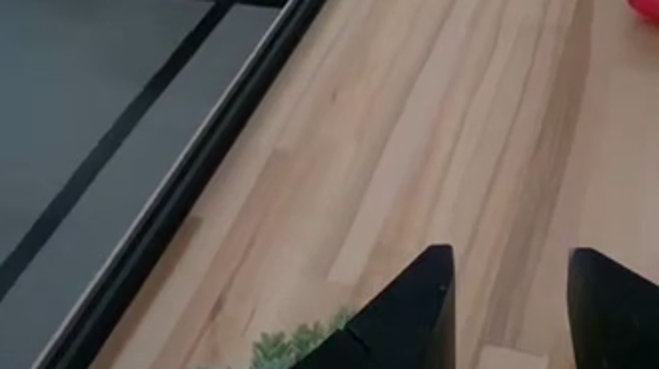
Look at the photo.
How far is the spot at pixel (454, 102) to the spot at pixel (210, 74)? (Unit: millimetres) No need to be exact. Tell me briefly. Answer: I get 1614mm.
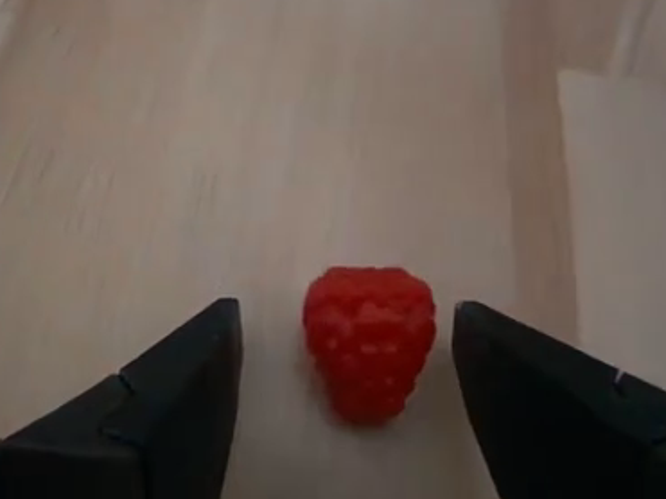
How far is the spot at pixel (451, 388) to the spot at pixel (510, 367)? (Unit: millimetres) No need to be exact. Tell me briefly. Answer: I get 32mm.
